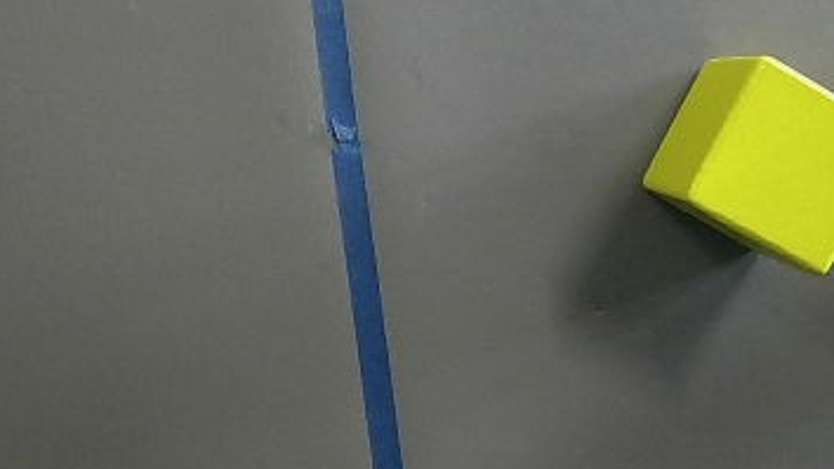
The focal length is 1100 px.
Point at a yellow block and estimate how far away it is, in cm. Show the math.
Pixel: (764, 156)
Endpoints: (731, 235), (813, 83)
Apparent size = sqrt((813 - 731)**2 + (235 - 83)**2) = 173 px
Physical size ~ 5.0 cm
Depth = focal length * physical size / apparent size = 1100 * 5.0 / 173 = 31.8 cm
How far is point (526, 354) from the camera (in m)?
0.37
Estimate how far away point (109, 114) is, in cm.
35.1
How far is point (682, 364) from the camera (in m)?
0.37
